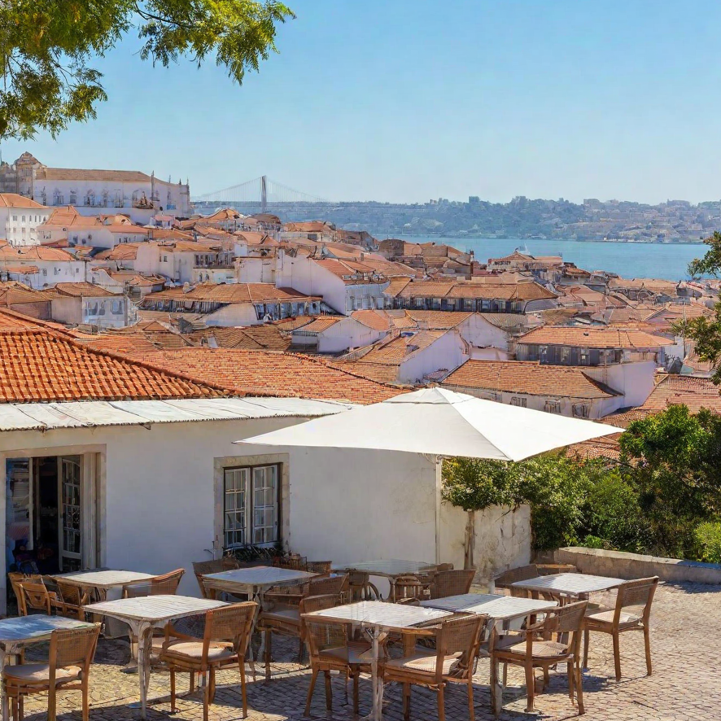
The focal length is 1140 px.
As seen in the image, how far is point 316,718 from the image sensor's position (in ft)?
23.3

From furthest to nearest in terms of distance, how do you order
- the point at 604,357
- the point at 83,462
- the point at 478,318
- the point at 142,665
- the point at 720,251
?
the point at 478,318, the point at 604,357, the point at 720,251, the point at 83,462, the point at 142,665

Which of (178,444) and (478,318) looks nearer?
(178,444)

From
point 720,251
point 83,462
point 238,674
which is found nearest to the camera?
point 238,674

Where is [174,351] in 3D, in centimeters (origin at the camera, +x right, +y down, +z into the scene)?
(-279, -13, 1704)

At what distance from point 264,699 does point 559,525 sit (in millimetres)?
5886

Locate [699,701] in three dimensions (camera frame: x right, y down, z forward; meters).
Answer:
(2.20, 2.21, 7.44)

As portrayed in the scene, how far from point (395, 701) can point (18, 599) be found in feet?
10.5

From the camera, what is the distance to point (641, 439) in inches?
544

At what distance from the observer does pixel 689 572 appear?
1140 centimetres

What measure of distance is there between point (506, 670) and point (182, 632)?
288 cm

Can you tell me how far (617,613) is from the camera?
26.4 feet

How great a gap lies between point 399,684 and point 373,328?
57.4 metres

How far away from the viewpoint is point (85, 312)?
2957 inches

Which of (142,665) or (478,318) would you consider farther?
(478,318)

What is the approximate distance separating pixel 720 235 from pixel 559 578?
20.5 ft

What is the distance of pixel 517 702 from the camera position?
294 inches

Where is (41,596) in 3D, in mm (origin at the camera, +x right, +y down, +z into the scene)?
(-2392, 1769, 8527)

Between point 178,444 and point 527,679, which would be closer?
point 527,679

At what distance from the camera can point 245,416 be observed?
1050cm

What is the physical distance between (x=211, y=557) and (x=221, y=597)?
2.59 feet

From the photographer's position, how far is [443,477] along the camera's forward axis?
1238cm

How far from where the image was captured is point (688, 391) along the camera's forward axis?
4334 centimetres
